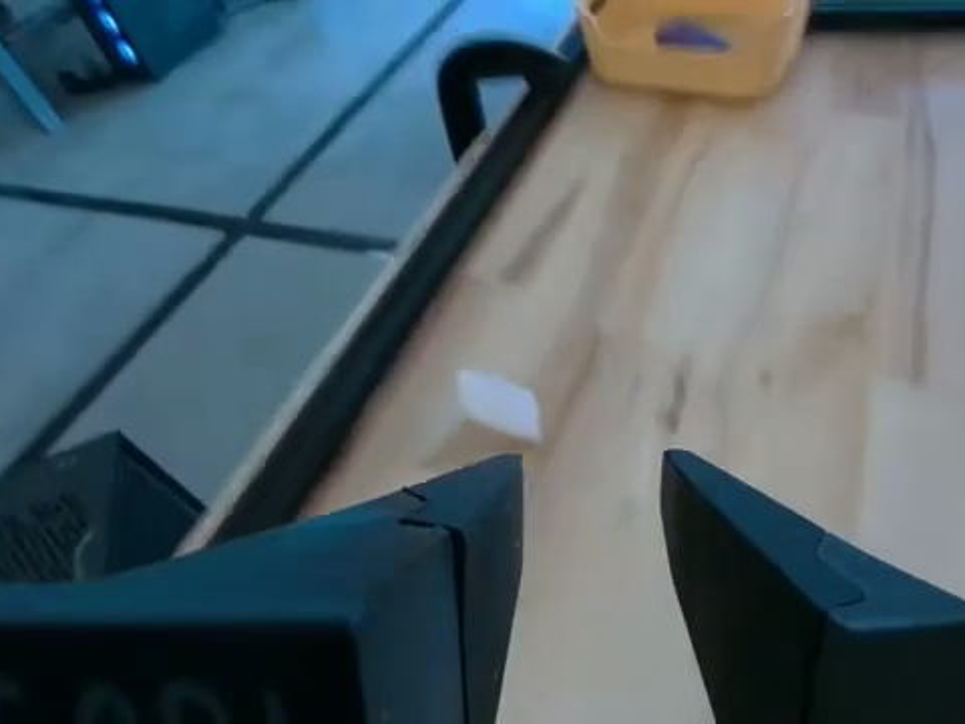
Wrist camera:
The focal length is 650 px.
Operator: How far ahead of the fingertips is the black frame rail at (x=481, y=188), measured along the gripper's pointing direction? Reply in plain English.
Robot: The black frame rail at (x=481, y=188) lies ahead of the gripper tips, along the gripper axis, by 336 mm.
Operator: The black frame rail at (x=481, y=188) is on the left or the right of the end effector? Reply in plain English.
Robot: To grasp the black frame rail at (x=481, y=188), the jaws have to slide left.
